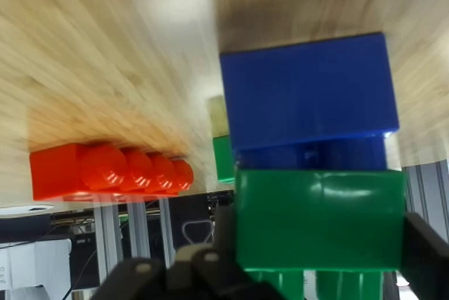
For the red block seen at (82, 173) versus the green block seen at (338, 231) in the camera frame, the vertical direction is up.
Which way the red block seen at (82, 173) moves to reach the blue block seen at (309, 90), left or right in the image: right.
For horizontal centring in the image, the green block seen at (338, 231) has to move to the left.
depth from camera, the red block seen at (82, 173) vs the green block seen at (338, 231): farther
